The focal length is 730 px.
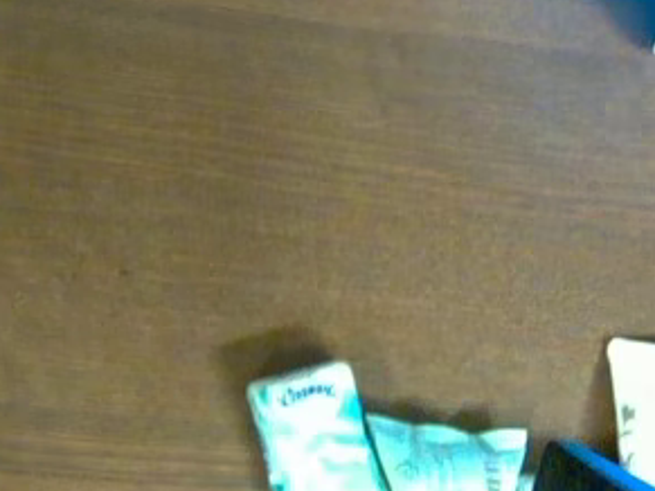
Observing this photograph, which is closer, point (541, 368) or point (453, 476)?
point (453, 476)

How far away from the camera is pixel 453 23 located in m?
0.455

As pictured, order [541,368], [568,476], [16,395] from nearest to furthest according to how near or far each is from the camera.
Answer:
[568,476], [16,395], [541,368]

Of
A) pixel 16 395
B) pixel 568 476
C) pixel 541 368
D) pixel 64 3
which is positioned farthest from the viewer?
pixel 541 368

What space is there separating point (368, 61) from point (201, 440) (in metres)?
0.234

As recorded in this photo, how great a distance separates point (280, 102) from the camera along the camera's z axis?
0.421m

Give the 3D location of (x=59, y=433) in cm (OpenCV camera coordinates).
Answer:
(-13.9, 9.8, 36.3)

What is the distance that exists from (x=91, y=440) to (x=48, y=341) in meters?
0.056

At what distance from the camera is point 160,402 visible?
14.92 inches

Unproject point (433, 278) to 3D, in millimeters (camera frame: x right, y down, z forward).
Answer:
(56, 18, 427)

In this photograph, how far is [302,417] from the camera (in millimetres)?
367

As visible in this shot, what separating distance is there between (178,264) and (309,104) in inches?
4.69

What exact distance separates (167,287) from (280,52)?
15.1 centimetres

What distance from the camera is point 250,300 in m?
0.399

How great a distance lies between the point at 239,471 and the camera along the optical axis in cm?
38.4

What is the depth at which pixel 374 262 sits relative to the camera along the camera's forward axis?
1.378 feet

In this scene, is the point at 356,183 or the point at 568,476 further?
the point at 356,183

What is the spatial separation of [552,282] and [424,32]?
16.1cm

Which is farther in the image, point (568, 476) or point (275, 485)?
point (275, 485)

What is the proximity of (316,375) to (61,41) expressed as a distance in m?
0.232

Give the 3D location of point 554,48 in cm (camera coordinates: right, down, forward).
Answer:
(13.1, -11.8, 46.8)

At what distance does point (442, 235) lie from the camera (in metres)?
0.432

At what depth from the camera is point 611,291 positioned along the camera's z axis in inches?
17.78
